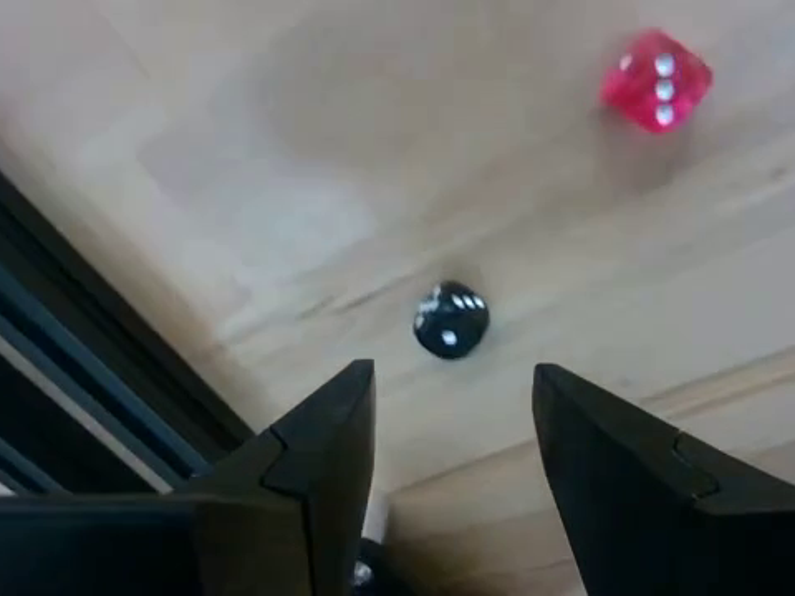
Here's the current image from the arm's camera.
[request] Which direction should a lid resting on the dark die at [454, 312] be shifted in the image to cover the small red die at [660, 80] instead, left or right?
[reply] right
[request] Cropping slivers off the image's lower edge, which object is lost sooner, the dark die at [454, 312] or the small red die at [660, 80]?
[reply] the dark die
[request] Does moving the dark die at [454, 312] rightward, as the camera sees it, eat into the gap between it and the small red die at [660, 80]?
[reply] yes
